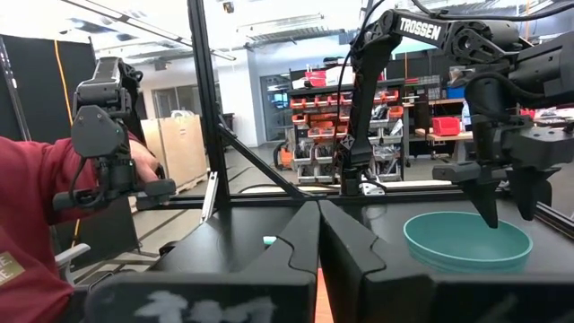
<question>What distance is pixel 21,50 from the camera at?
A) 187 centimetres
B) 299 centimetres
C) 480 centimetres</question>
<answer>A</answer>
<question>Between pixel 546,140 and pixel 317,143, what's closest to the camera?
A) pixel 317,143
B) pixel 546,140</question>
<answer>B</answer>
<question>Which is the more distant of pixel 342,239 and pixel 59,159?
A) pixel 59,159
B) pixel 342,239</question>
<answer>A</answer>
